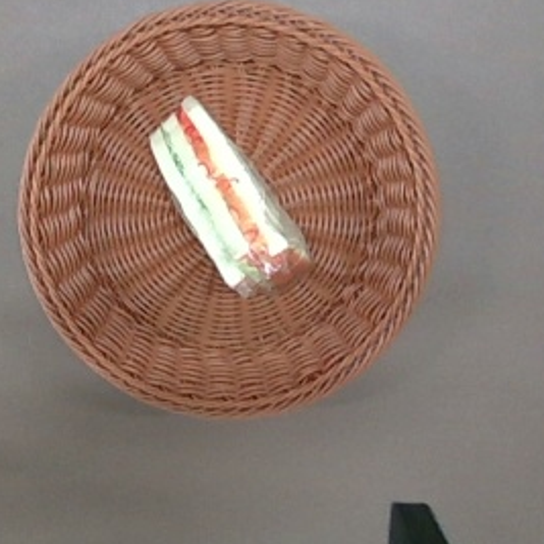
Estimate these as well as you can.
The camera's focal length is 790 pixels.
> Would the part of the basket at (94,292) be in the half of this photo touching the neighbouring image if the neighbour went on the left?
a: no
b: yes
b
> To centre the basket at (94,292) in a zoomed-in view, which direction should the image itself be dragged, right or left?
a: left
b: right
b
